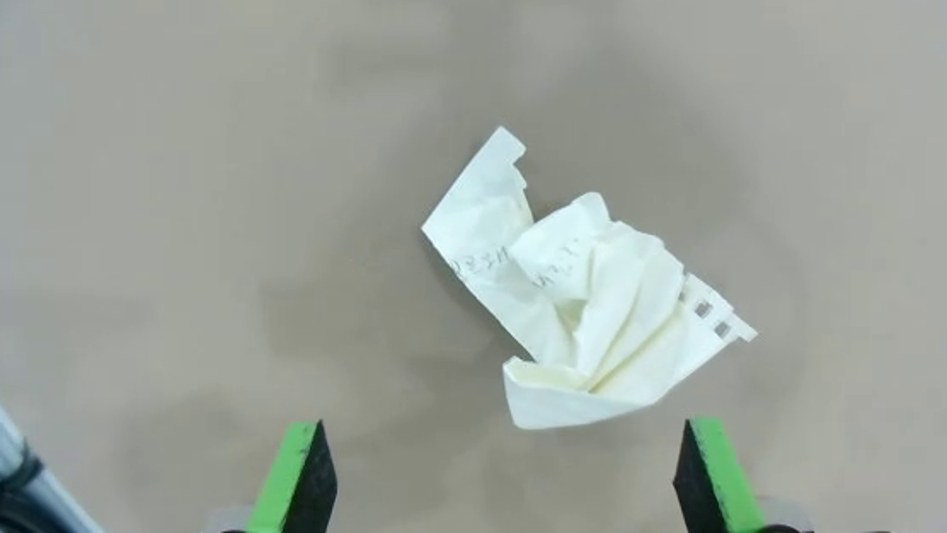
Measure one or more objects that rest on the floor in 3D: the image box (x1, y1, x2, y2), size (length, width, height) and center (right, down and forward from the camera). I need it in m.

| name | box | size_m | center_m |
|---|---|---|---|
| crumpled white paper | [422, 128, 756, 429] | [0.107, 0.065, 0.029] | [0.032, 0.015, 0.186] |

